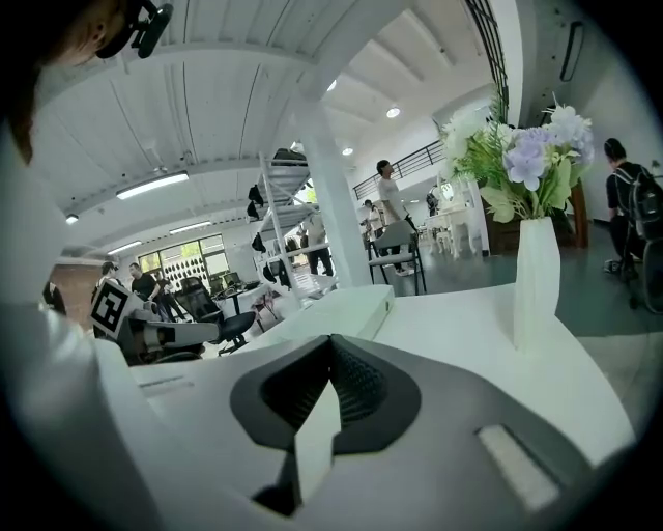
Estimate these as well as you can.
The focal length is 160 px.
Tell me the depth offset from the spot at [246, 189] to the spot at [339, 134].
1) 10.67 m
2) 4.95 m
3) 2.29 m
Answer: 3
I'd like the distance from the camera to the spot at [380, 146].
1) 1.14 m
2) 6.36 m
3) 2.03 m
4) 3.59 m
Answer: 2
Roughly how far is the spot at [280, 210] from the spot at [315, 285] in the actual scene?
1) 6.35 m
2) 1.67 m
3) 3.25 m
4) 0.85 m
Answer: 4
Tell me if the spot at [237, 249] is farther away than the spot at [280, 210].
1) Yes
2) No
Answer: 1
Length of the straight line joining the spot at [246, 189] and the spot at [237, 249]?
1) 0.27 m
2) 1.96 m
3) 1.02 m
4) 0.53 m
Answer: 2
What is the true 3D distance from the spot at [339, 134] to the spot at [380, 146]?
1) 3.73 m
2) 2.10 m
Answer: 2
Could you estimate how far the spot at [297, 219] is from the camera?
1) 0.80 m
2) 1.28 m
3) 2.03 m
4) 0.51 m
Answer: 3
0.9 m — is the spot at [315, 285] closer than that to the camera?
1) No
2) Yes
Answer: 1
